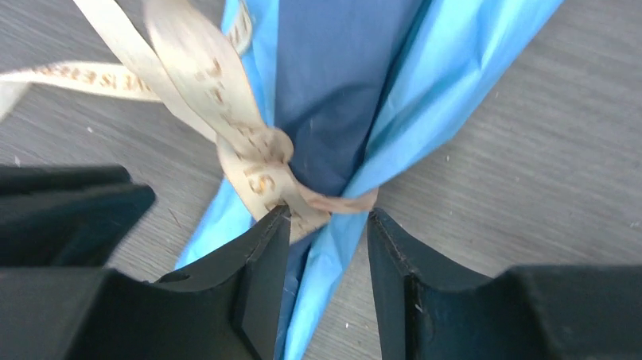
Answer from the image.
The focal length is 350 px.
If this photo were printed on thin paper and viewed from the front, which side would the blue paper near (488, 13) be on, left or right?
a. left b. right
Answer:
b
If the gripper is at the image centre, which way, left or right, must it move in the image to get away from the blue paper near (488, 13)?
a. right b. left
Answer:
b
